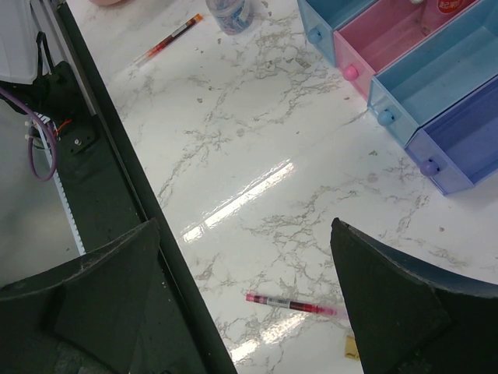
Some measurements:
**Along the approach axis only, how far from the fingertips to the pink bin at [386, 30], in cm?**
34.0 cm

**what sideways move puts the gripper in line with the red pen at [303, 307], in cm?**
7.2 cm to the right

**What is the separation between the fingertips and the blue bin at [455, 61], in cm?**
38.6 cm

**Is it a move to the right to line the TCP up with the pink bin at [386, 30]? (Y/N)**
Y

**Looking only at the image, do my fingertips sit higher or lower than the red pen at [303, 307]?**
higher

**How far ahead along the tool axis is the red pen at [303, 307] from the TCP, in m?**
0.050 m

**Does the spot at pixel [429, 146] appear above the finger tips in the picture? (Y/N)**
Y

